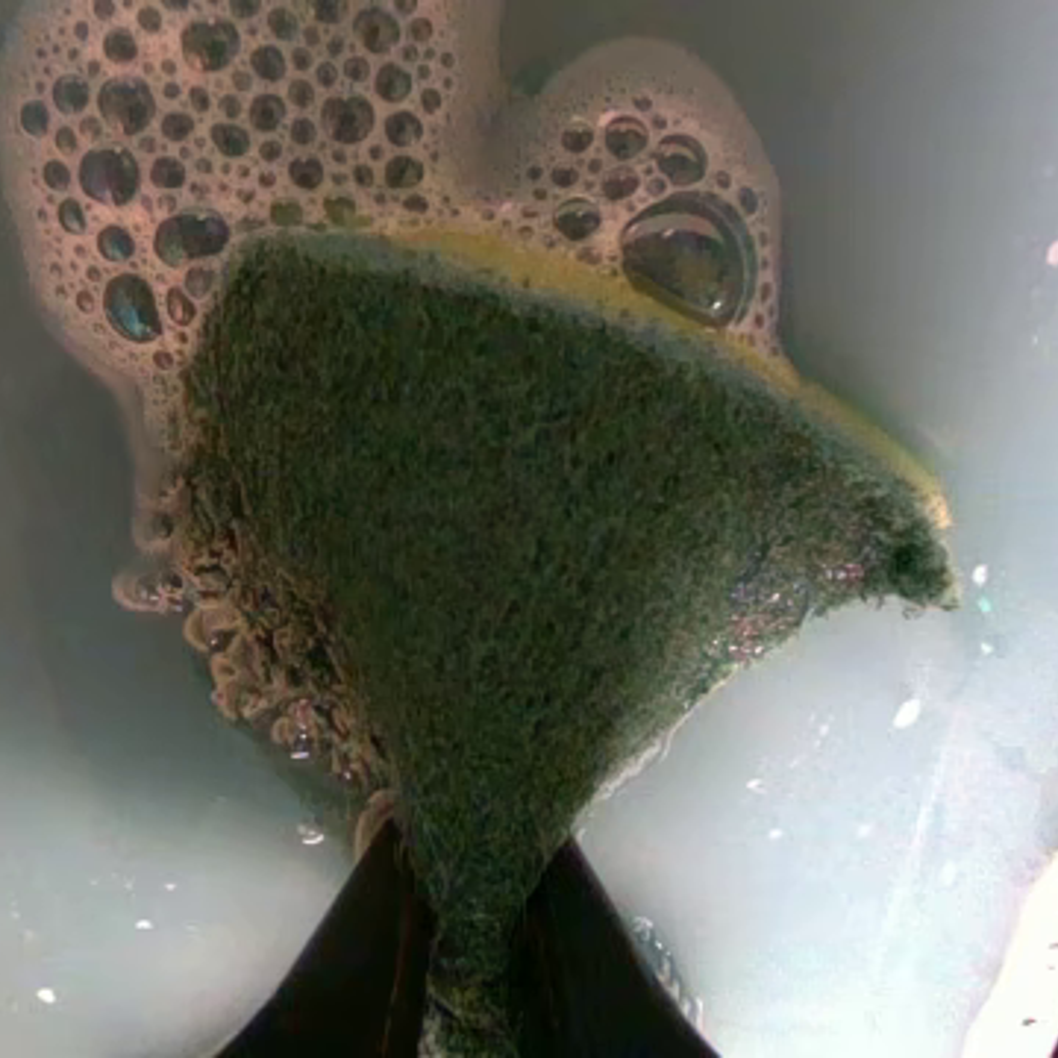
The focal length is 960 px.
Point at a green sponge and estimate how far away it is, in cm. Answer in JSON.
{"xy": [518, 518], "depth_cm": 7.5}
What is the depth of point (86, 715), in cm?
9.3
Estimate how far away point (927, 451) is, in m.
0.089
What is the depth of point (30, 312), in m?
0.078
